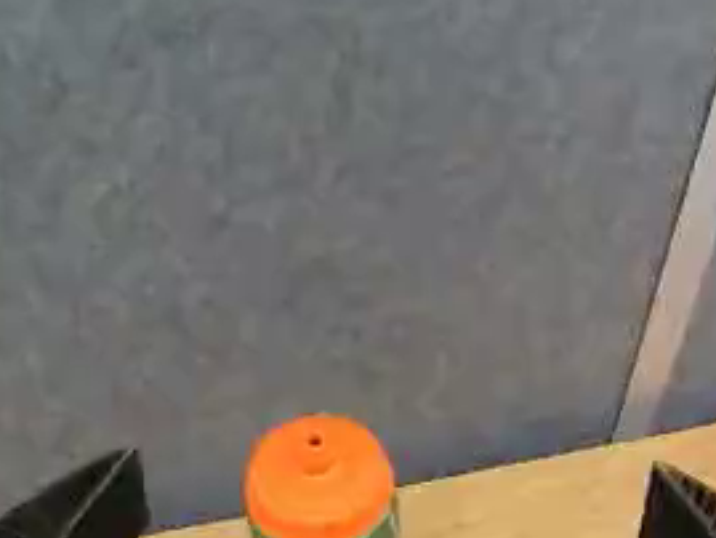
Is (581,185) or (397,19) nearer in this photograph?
(397,19)

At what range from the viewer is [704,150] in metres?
0.434

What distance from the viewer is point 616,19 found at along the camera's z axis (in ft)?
1.233

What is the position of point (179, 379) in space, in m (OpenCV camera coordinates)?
(-0.128, 0.080, 0.455)

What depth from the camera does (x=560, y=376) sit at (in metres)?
0.530

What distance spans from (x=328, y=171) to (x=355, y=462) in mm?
182

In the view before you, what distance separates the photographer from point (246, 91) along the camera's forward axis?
359mm

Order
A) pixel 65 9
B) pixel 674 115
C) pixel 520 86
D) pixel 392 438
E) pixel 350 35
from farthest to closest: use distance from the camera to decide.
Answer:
pixel 392 438 → pixel 674 115 → pixel 520 86 → pixel 350 35 → pixel 65 9

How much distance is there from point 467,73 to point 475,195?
0.080 metres

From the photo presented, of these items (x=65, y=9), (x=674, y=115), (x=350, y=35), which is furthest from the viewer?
(x=674, y=115)

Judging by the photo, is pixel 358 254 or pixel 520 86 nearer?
pixel 520 86

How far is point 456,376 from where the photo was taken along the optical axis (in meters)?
0.506

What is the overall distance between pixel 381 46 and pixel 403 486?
34.8cm

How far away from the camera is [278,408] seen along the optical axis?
0.488 meters

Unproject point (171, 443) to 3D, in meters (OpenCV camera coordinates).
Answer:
(-0.144, 0.135, 0.485)

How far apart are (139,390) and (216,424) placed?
65 millimetres

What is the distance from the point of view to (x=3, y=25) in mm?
322

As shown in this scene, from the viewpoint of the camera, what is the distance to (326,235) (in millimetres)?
417

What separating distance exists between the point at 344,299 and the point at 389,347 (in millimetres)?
60

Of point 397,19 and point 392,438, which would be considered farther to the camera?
point 392,438

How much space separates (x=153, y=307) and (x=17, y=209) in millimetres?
96

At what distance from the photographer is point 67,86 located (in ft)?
1.120

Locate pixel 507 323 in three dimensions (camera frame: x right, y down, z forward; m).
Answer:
(0.116, 0.043, 0.486)
